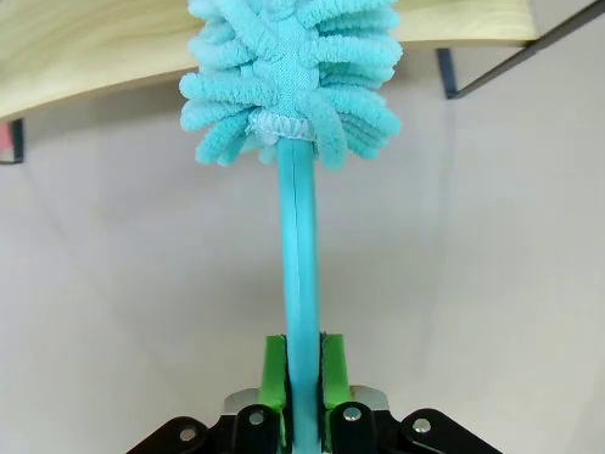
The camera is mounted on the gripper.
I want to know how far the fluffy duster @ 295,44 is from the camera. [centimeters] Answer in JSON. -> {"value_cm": 11.8}
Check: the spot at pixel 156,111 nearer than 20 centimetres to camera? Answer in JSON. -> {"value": false}
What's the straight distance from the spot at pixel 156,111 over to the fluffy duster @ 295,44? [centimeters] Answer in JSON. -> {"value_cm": 27.1}
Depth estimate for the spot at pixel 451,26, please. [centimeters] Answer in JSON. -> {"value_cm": 18.7}
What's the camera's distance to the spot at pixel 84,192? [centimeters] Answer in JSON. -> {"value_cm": 36.3}
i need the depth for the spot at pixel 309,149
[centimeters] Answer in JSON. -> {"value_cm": 12.5}
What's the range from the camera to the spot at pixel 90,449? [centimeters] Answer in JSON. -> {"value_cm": 38.8}
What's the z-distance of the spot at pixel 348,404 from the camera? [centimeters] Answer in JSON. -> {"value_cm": 10.7}
